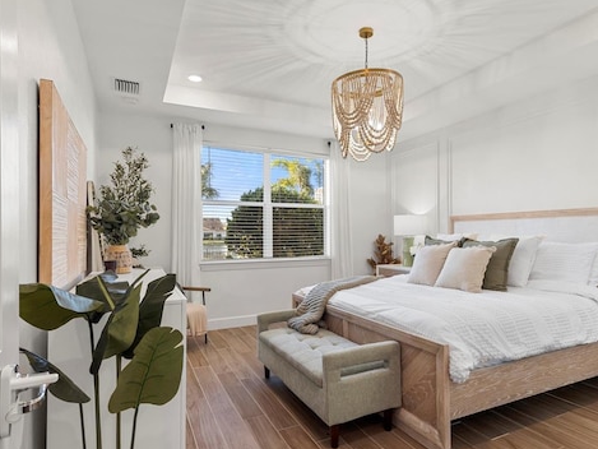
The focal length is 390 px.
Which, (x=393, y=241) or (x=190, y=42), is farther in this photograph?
(x=393, y=241)

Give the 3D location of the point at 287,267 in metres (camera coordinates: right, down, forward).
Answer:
(-0.14, 0.59, 5.25)

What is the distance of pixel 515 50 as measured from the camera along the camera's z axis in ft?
10.8

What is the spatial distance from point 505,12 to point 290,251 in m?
3.63

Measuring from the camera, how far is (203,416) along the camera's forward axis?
2.50m

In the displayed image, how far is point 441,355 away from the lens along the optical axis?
193 centimetres

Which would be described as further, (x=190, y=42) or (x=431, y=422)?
(x=190, y=42)

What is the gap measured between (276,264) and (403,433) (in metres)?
3.19

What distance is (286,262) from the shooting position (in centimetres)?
524

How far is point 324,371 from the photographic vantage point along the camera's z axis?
206cm

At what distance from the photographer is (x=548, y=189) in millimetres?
3656

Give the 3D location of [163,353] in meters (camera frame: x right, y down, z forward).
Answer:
(-0.38, 0.37, 1.13)

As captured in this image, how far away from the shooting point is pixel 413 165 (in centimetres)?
542

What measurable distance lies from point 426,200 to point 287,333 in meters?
3.13

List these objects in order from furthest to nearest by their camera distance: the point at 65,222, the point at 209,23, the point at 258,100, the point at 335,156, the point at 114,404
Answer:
1. the point at 335,156
2. the point at 258,100
3. the point at 209,23
4. the point at 65,222
5. the point at 114,404

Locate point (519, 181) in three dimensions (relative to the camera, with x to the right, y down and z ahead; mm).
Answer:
(2329, -447, 3938)

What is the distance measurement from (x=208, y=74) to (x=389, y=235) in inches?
136

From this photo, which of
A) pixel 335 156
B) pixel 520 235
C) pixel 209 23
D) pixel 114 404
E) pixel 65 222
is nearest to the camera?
pixel 114 404

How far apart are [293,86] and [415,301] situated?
2691 mm

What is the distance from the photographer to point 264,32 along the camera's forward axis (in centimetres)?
308

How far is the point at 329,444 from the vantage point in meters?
2.11

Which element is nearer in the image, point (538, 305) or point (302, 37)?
point (538, 305)

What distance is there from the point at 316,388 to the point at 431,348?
0.68 metres
